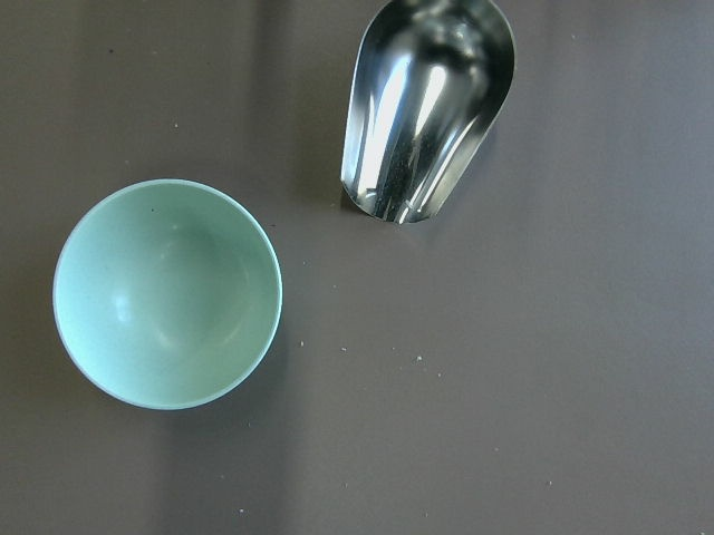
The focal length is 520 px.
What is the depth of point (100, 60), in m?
0.36
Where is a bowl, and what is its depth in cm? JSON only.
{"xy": [167, 295], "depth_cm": 35.3}
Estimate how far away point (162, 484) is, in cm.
35.4
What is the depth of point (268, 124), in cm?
35.7
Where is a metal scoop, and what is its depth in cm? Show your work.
Location: (435, 67)
Endpoints: (352, 89), (491, 123)
Size in pixels = sqrt((491 - 352)^2 + (123 - 89)^2) = 143 px
Real size: about 9.0 cm
Distance from the camera = focal length * real size / size in pixels = 520 * 9.0 / 143 = 32.7 cm
